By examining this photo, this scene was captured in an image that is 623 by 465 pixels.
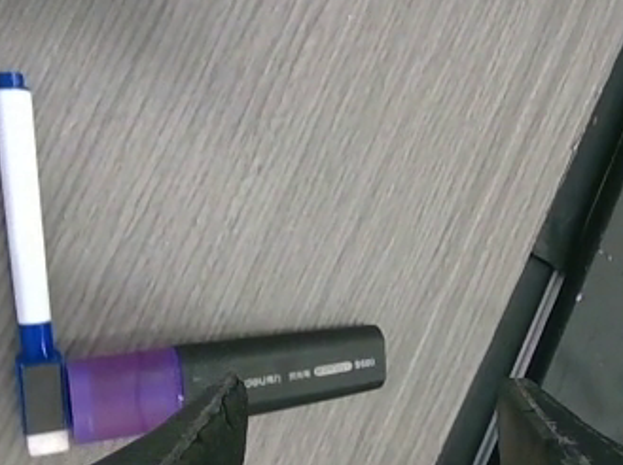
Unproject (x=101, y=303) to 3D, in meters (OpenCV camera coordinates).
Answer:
(-0.065, 0.023, 0.239)

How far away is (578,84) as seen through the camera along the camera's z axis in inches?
11.83

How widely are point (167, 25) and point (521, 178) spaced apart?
0.471 ft

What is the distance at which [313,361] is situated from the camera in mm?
251

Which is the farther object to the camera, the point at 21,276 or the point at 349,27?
the point at 349,27

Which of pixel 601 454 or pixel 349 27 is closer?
pixel 601 454

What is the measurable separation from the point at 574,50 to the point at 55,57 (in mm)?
194

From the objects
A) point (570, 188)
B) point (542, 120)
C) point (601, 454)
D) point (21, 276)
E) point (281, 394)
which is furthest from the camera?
point (570, 188)

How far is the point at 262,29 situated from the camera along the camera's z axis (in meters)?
0.253

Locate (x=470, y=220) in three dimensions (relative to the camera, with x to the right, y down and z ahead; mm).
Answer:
(62, -5, 286)

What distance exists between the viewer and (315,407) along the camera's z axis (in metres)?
0.266

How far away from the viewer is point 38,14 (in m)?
0.229

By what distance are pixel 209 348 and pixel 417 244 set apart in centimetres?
8.8

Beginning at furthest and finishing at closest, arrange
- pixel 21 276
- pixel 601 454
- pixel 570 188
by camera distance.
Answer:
pixel 570 188
pixel 21 276
pixel 601 454

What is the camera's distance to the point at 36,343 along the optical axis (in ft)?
0.737

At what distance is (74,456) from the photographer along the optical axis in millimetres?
238

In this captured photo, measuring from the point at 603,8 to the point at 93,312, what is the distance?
0.231 m

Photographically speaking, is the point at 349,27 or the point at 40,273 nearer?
the point at 40,273

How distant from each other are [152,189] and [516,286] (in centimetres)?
15.3

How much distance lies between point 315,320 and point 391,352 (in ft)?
0.110

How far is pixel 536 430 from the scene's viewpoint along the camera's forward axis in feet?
0.359

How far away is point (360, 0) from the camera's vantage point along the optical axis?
0.869ft

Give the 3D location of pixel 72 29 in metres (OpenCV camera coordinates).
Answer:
(-0.069, -0.059, 0.233)
